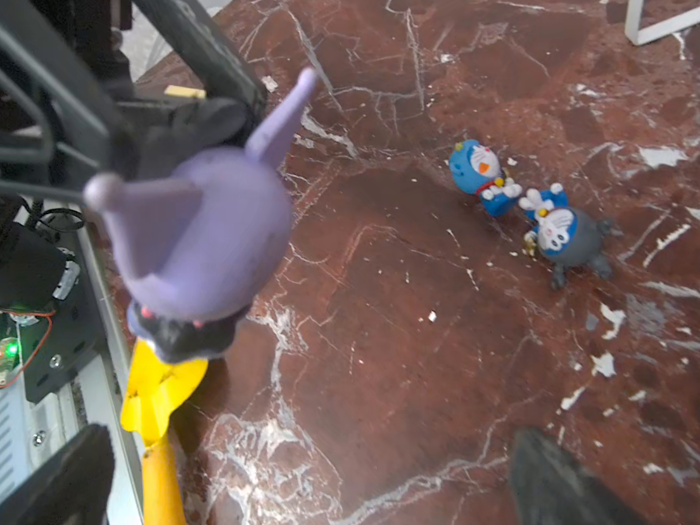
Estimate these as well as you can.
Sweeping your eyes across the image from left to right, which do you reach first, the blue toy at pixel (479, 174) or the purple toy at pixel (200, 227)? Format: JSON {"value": "the purple toy"}
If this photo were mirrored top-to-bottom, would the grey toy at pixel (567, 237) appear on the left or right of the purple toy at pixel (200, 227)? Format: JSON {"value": "right"}
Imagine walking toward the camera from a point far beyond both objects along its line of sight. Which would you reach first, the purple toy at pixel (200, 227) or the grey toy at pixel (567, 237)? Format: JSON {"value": "the grey toy"}
